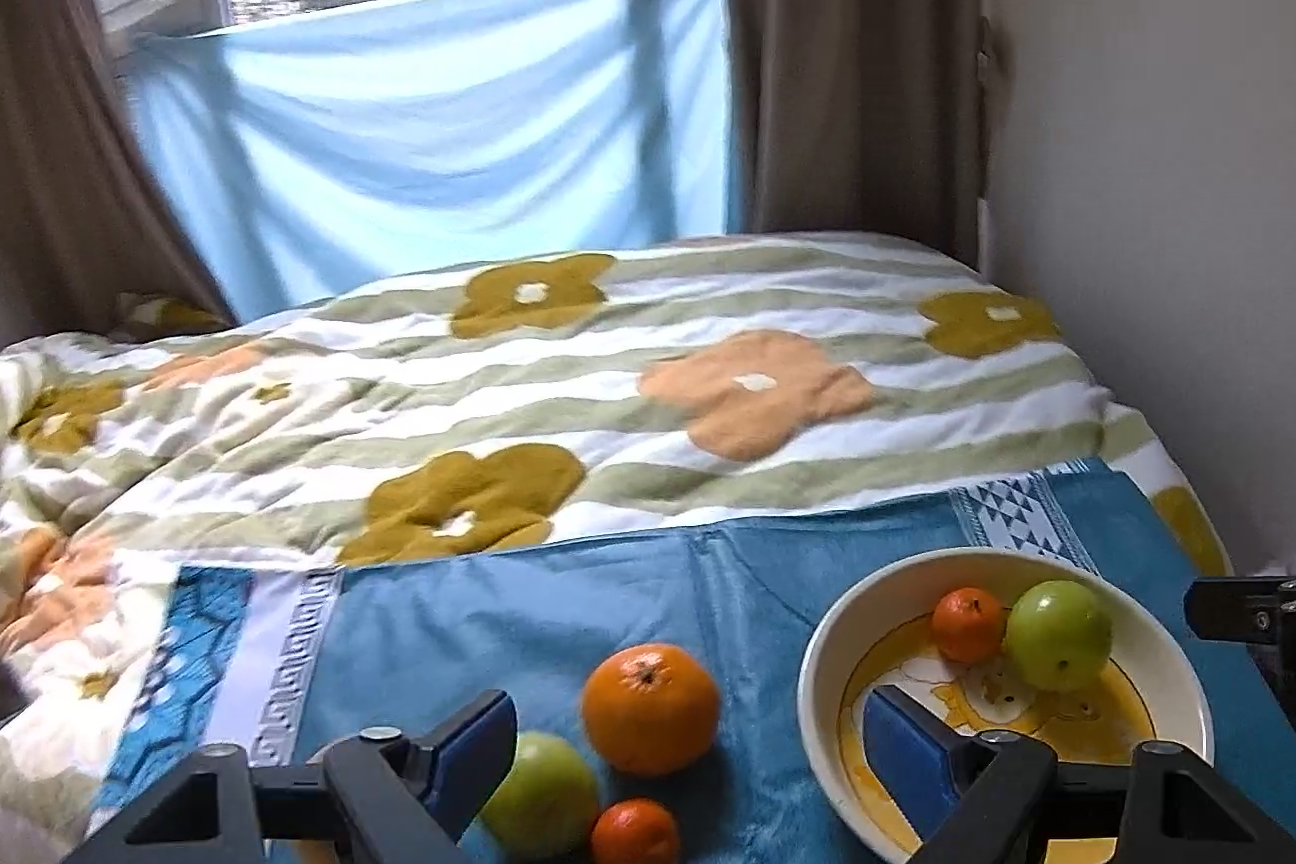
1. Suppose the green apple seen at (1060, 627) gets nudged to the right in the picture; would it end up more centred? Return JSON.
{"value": "no"}
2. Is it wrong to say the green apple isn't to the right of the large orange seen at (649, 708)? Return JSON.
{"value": "yes"}
